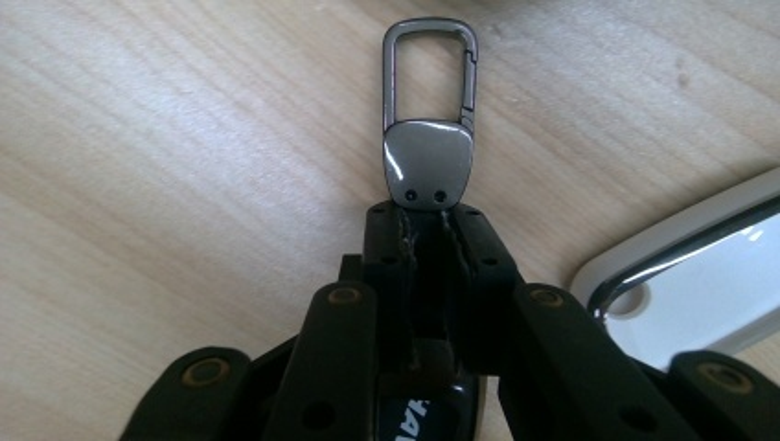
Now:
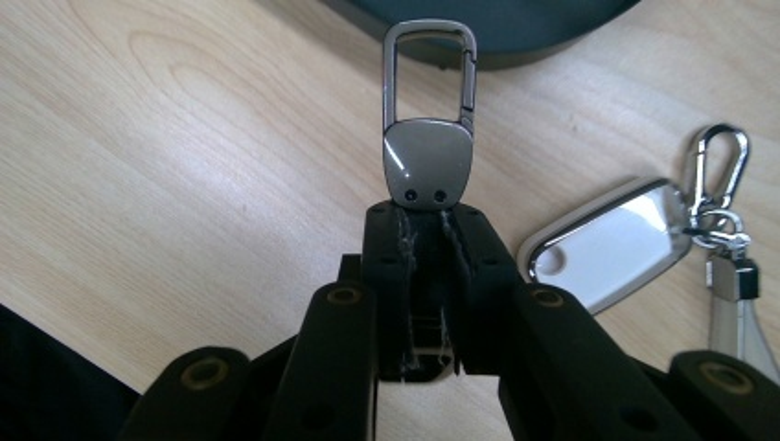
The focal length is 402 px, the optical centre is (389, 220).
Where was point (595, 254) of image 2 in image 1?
[695, 289]
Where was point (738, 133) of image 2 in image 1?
out of view
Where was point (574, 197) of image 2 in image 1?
[667, 195]
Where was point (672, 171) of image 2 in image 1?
out of view
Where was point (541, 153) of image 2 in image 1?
[623, 123]
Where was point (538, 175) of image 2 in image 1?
[613, 160]
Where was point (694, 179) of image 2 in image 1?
out of view
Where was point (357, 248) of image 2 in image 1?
[320, 276]
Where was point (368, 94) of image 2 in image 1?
[328, 16]
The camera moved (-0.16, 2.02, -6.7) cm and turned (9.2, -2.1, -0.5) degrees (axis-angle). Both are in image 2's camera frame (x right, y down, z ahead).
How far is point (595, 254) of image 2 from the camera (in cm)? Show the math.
In image 1: (695, 289)
Lens distortion: small
Without the rotation = (695, 289) rotated by (-9.2, 2.1, 0.5) degrees = (732, 364)
Disparity in x = 732 - 595 = 137 px
Pixels from centre = 732 - 389 = 343 px
Depth = (focal length * move right - pixels from centre * move ahead) / disparity = (402 * (-0.16) - 343 * (-6.7)) / 137 = (-64.32 - (-2298.1)) / 137 = 2233.78 / 137 = 16.3 cm
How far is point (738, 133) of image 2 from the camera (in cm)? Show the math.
In image 1: out of view, so can't triangulate
Depth by eye: about 16.0 cm
